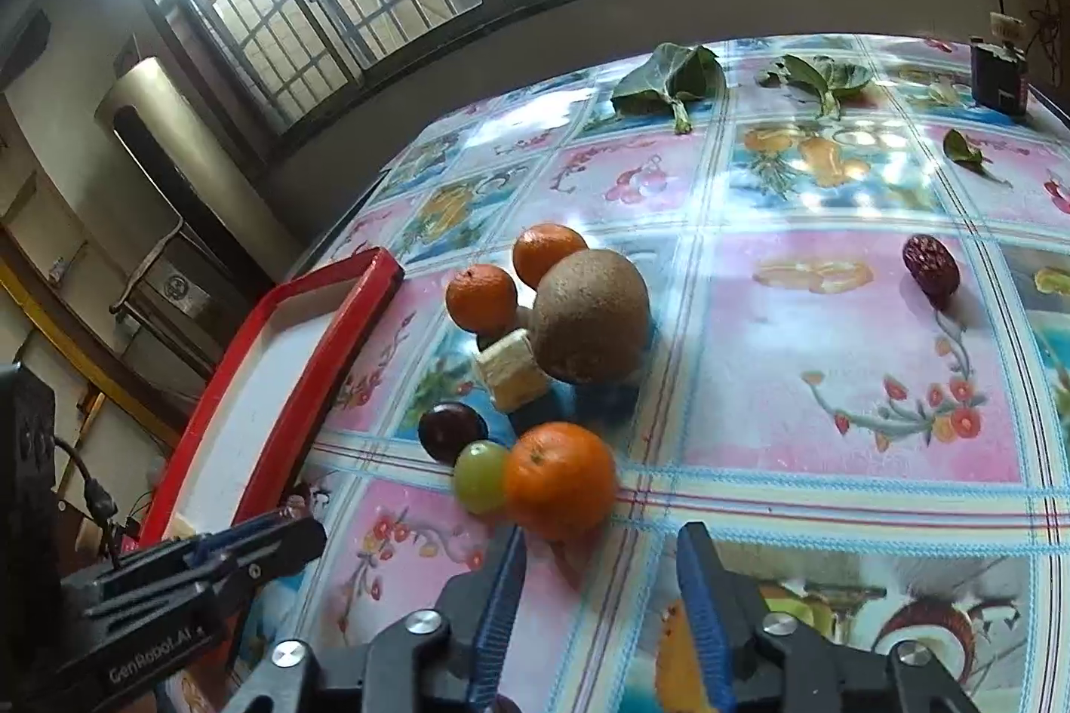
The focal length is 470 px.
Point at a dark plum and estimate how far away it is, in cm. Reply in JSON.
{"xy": [450, 431], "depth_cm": 17.5}
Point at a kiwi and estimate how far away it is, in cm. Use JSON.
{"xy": [591, 315], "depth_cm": 15.9}
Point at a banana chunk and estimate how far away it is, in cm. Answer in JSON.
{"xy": [510, 368], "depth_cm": 17.7}
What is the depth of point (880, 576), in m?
0.111
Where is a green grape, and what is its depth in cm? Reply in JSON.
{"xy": [482, 474], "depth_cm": 16.0}
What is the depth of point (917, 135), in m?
0.213
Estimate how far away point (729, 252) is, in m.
0.203
